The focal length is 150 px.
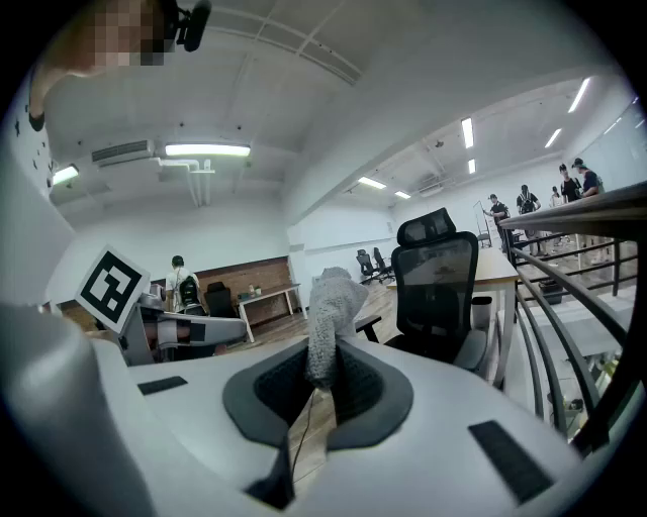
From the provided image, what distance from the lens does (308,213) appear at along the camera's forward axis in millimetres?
3067

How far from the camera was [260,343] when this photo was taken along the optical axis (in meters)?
2.106

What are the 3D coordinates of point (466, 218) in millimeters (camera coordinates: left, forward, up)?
(-4944, 4165, 1468)

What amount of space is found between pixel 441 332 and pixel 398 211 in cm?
679.0

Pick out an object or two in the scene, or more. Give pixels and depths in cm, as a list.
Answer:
- chair (438, 287): 66.3 cm
- cloth (330, 313): 10.7 cm

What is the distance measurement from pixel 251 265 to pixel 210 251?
0.862 meters

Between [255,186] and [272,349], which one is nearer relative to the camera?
[272,349]

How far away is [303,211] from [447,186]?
5.460 meters

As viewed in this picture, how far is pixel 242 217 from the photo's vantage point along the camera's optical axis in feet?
9.621

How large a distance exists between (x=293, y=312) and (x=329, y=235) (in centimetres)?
226.8

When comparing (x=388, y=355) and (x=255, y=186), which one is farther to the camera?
(x=255, y=186)

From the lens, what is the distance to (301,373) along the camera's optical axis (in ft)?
0.273

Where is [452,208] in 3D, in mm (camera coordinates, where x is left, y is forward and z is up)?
(-4644, 4530, 1908)

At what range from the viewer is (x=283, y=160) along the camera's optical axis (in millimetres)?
2688

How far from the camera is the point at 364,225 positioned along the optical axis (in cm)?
533.9

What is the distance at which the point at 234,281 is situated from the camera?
2.791m

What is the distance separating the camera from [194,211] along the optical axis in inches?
93.28

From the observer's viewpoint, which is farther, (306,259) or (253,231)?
(306,259)
